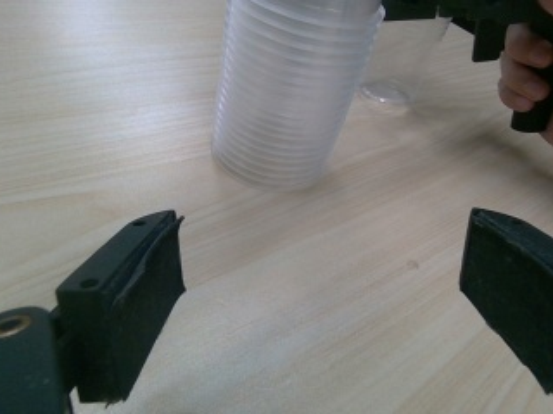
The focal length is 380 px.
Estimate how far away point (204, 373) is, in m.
0.135
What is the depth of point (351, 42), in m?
0.157
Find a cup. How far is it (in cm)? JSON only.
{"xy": [296, 42], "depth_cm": 15.0}
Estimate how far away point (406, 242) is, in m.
0.204
